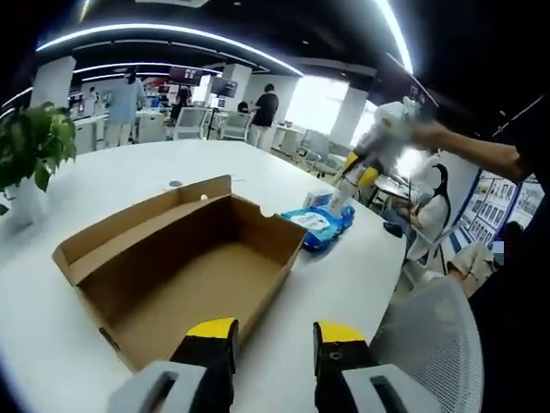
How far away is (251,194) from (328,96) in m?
4.708

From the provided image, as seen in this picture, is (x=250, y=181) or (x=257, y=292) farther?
(x=250, y=181)

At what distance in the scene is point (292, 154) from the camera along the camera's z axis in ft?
14.304

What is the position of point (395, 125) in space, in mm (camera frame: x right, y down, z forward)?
(207, -150, 272)

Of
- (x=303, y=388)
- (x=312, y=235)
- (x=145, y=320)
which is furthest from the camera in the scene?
(x=312, y=235)

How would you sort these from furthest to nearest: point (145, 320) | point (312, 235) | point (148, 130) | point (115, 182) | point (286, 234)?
point (148, 130)
point (115, 182)
point (312, 235)
point (286, 234)
point (145, 320)

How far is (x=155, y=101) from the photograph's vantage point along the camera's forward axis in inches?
145.74

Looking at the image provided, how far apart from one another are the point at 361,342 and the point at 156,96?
570.4 cm

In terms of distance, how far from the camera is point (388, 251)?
514 mm

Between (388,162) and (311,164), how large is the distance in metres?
2.763

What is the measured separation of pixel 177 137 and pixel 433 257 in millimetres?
3198

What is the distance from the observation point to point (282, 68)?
4307 millimetres

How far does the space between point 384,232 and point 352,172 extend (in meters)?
0.407

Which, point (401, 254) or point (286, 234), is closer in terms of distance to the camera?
point (286, 234)

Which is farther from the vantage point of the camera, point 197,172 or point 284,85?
point 284,85

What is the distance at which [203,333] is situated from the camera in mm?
76

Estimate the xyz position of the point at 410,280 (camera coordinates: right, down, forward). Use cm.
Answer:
(130.7, 66.3, 143.6)

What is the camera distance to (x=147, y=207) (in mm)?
330

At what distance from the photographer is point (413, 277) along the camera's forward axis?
1424 mm

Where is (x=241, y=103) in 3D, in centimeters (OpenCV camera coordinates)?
(-53.5, -167.1, 280.3)

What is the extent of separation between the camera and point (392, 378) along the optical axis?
0.038 metres

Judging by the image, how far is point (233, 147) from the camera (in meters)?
1.071

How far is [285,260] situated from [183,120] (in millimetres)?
2576
